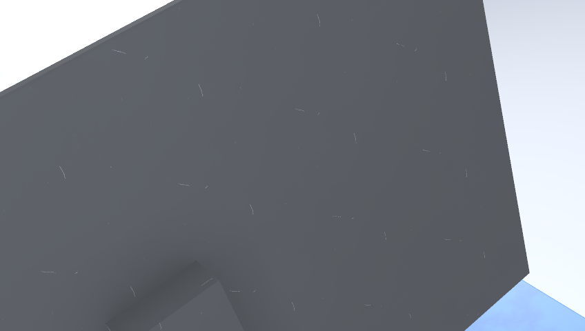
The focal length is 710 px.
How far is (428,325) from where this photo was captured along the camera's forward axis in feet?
1.663

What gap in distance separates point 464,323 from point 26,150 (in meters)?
0.354

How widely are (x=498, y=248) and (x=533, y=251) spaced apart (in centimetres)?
130.0

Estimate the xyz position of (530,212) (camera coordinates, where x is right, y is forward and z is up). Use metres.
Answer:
(0.621, 1.858, -0.123)

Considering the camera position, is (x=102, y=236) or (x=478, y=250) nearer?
(x=102, y=236)

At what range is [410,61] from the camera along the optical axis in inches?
16.51

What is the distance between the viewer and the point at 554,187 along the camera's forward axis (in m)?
1.908

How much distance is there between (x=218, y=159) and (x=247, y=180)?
23 mm

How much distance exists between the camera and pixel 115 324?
350 mm

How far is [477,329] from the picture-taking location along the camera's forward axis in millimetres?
637

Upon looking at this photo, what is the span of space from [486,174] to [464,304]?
10.1 cm

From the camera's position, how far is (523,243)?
0.544 metres

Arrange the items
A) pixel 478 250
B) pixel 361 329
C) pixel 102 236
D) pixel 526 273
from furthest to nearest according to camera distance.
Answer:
pixel 526 273
pixel 478 250
pixel 361 329
pixel 102 236

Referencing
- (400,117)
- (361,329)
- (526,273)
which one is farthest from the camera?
(526,273)

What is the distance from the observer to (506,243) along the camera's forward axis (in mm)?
531

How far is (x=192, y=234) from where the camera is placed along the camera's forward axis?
36.9 cm

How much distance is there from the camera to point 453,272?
1.656 ft

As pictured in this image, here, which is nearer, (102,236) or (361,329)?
(102,236)

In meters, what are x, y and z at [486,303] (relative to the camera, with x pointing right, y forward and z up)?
(0.147, 0.540, -0.105)

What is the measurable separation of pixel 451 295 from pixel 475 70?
164 mm

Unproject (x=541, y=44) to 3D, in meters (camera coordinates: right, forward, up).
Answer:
(0.894, 2.552, 0.434)

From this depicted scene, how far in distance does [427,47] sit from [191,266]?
189 mm

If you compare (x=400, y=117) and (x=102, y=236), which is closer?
(x=102, y=236)
